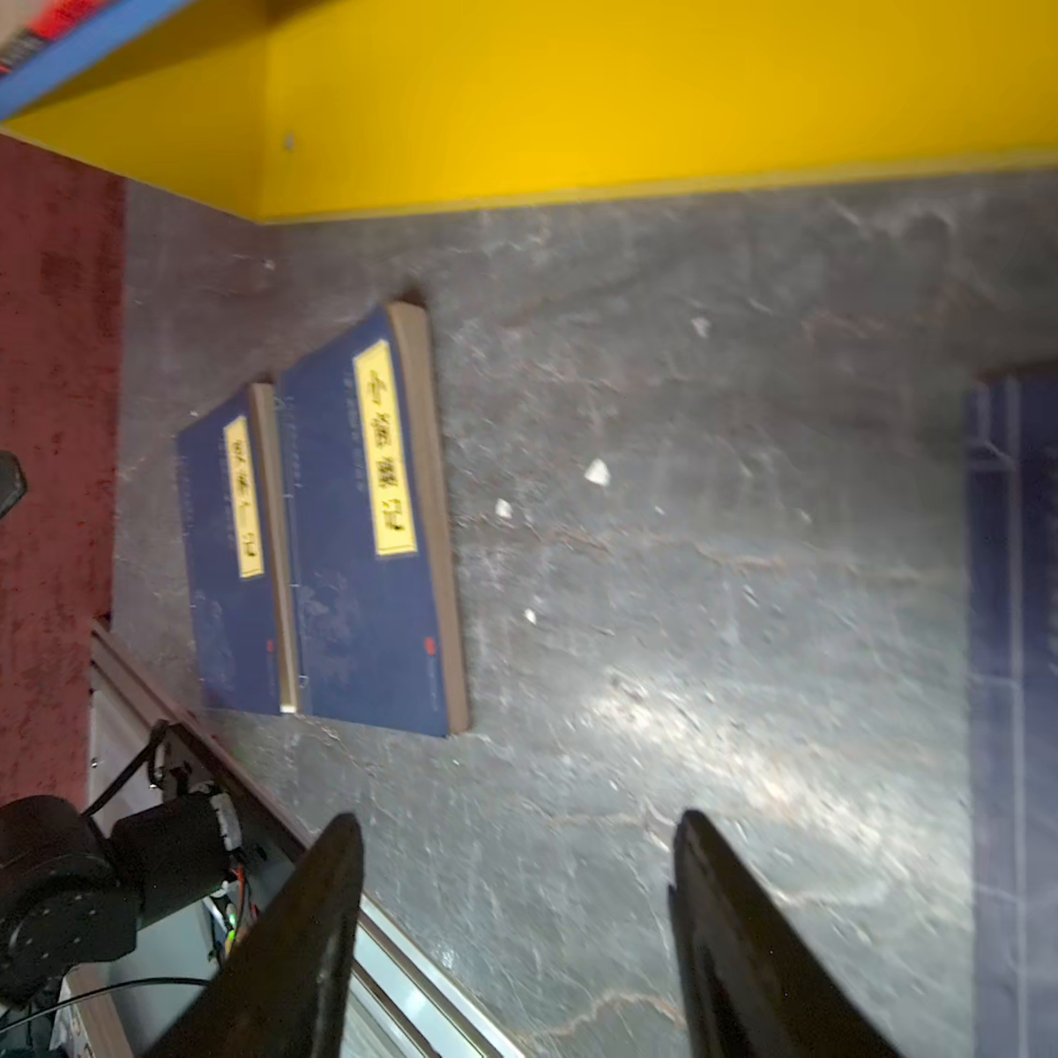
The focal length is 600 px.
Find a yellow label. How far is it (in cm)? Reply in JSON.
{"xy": [381, 420], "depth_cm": 28.3}
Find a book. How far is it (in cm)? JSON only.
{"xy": [228, 450], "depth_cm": 38.7}
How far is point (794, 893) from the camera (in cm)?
18.5
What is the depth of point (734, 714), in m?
0.195
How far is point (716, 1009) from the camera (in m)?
0.069
